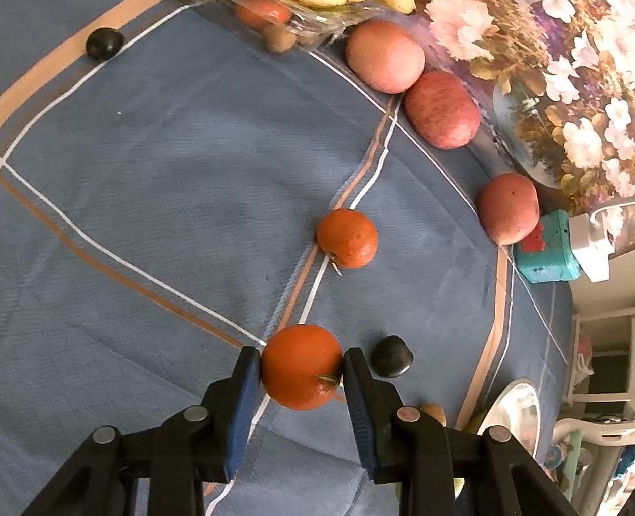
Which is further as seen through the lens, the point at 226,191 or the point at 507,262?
the point at 507,262

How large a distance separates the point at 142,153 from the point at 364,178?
0.152 meters

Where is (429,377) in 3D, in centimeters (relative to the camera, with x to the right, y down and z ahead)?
(9.3, 9.5, 22.8)

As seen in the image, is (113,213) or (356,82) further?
(356,82)

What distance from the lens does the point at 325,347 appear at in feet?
0.378

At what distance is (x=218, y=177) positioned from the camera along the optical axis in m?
0.167

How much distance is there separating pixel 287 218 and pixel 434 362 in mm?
166

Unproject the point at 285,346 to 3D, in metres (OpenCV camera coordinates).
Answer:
(-0.012, 0.033, 0.114)

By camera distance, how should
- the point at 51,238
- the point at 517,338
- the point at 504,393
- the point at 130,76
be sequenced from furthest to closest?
the point at 517,338 → the point at 504,393 → the point at 130,76 → the point at 51,238

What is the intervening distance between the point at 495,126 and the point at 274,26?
270 mm

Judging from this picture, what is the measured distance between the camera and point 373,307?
20.8 centimetres

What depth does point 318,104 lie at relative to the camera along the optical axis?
21.6 cm

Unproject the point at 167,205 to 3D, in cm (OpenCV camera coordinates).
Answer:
(-7.9, -2.9, 14.9)

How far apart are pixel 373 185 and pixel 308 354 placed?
0.153 metres

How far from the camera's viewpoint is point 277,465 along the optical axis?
0.498ft

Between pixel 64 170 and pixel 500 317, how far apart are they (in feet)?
1.290

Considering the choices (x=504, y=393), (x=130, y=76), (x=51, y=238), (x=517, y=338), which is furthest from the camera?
(x=517, y=338)

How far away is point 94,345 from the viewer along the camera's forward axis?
117mm

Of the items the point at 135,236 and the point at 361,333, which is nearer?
the point at 135,236

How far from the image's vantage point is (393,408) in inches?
3.11

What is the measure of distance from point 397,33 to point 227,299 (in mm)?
255

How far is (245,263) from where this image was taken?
0.548 feet

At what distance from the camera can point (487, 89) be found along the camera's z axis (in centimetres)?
27.2
